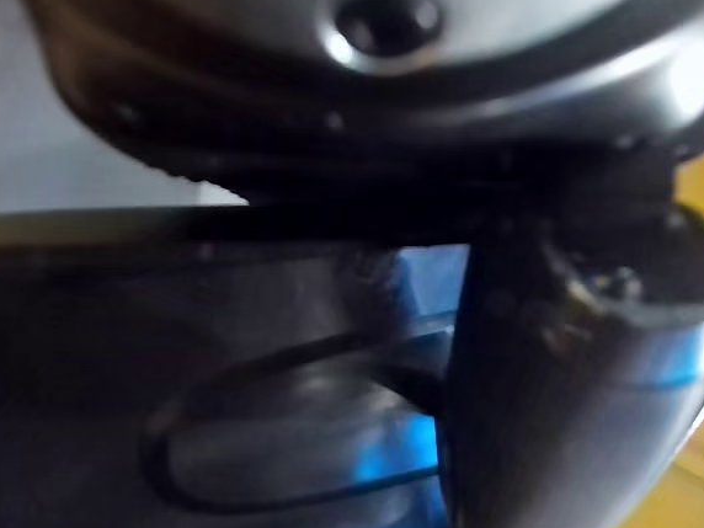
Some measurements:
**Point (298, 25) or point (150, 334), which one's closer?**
point (298, 25)

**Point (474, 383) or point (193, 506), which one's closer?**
point (474, 383)

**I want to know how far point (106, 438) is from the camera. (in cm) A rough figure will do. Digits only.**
8

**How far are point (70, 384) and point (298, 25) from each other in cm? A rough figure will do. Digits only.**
7

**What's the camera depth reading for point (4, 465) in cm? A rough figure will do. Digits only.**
7

